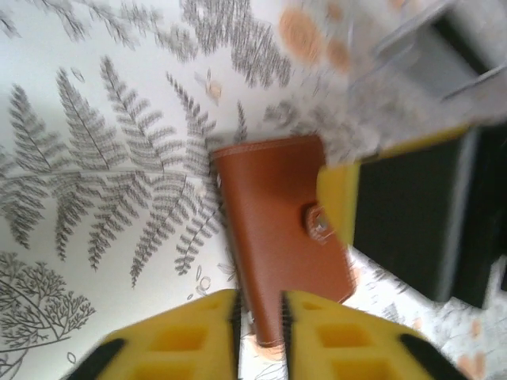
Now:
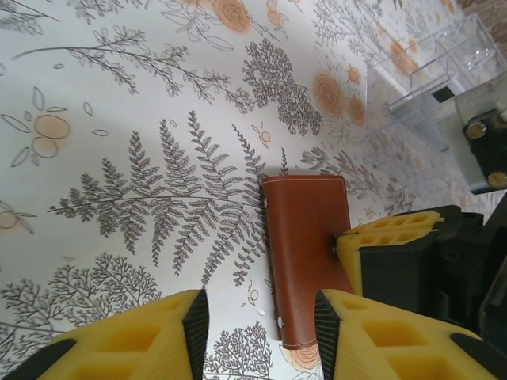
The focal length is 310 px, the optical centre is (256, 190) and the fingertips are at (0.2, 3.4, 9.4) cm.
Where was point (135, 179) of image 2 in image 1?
[23, 152]
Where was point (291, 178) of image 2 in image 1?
[250, 147]
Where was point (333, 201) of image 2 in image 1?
[309, 168]
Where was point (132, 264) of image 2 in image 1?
[26, 260]
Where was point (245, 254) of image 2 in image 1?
[190, 236]
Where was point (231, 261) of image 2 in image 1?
[172, 246]
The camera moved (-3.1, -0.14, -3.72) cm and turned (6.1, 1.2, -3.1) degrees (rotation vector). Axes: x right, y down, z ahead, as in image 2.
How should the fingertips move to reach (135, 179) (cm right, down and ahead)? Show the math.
Same point in image 1: (23, 152)
Lens distortion: small
With the camera's turn undone = (23, 152) rotated by (-6.1, -1.2, 3.1) degrees = (17, 172)
Shift in x = 17 - 135 = -118 px
Pixels from centre = 17 - 256 = -239 px
Depth = (focal length * move right - pixels from centre * move ahead) / shift = (310 * (-3.1) - (-239) * (-3.72)) / (-118) = (-961 - 889.08) / (-118) = -1850.08 / (-118) = 15.7 cm
Right of the camera = (x - centre x) * depth / focal length = (135 - 256) * 15.7 / 310 = -6.1 cm
Down from the camera = (y - centre y) * depth / focal length = (179 - 190) * 15.7 / 310 = -0.6 cm
Offset = (right, down, depth) - fingertips = (-6.1, -0.6, 15.7) - (0.2, 3.4, 9.4) = (-6.3, -4.0, 6.3) cm
Is that point where the fingertips would close? no
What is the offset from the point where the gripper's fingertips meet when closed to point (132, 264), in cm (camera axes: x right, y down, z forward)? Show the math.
Same point in image 1: (26, 260)
Lens distortion: small
With the camera's turn undone = (26, 260) rotated by (-6.1, -1.2, 3.1) degrees = (4, 284)
Shift in x = 4 - 132 = -128 px
Pixels from centre = 4 - 256 = -252 px
Depth = (focal length * move right - pixels from centre * move ahead) / shift = (310 * (-3.1) - (-252) * (-3.72)) / (-128) = (-961 - 937.44) / (-128) = -1898.44 / (-128) = 14.8 cm
Right of the camera = (x - centre x) * depth / focal length = (132 - 256) * 14.8 / 310 = -5.9 cm
Down from the camera = (y - centre y) * depth / focal length = (264 - 190) * 14.8 / 310 = 3.5 cm
Offset = (right, down, depth) - fingertips = (-5.9, 3.5, 14.8) - (0.2, 3.4, 9.4) = (-6.1, 0.1, 5.4) cm
Is that point where the fingertips would close? no
